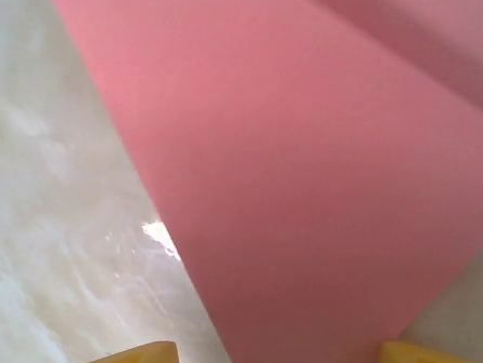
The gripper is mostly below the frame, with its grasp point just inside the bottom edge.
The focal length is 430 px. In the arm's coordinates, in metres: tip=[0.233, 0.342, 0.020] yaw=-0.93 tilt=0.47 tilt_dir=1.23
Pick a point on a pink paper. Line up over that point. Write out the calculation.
Pink paper: pixel (467, 7)
Where the gripper would land: (280, 361)
Error right in the picture ~ 0.037 m
Error up in the picture ~ 0.075 m
Picture right, in the arm's axes = (cos(yaw), sin(yaw)) = (cos(-0.93), sin(-0.93)) = (0.598, -0.802)
Picture up, in the arm's axes = (-sin(yaw), cos(yaw)) = (0.802, 0.598)
Move = error right * picture right + error up * picture up = 0.037 * (0.598, -0.802) + 0.075 * (0.802, 0.598) = (0.082, 0.015) m
Goal = tip + move = (0.233, 0.342) + (0.082, 0.015) = (0.315, 0.357) m
Distance to move = sqrt(0.082**2 + 0.015**2) = 0.083 m
Lined up before the move (within 0.02 m)? 0.083 >= 0.02, so no
